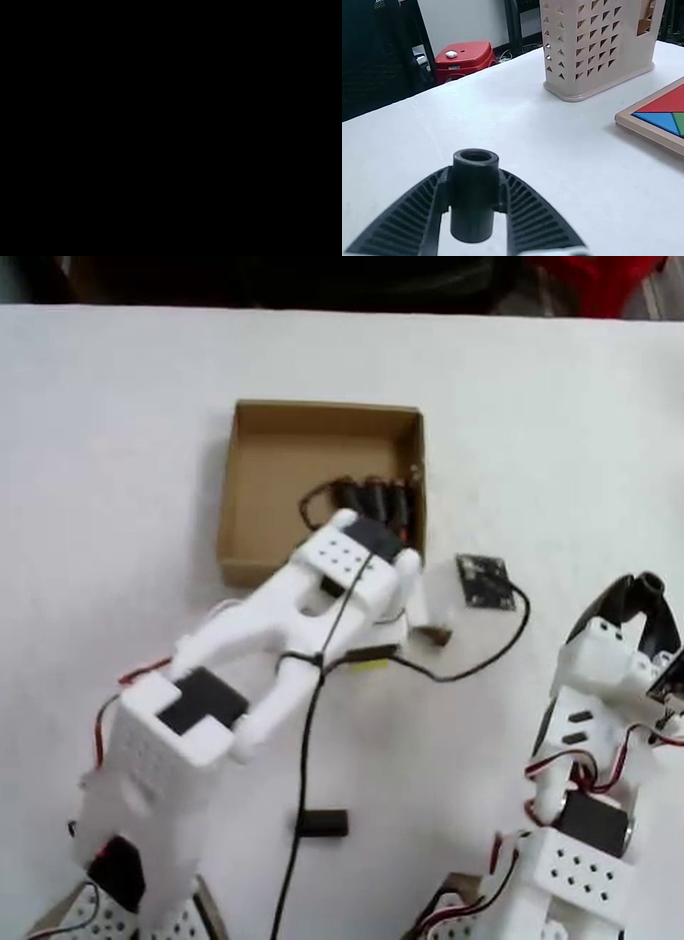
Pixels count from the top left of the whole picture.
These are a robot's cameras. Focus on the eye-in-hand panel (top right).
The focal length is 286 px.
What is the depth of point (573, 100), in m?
0.327
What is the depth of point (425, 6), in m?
1.427
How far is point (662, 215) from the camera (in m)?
0.202
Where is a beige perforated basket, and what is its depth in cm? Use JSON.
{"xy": [595, 29], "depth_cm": 28.5}
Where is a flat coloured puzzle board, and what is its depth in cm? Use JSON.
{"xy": [658, 114], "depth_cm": 26.1}
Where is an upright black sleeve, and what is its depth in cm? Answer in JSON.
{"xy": [474, 197], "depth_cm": 11.9}
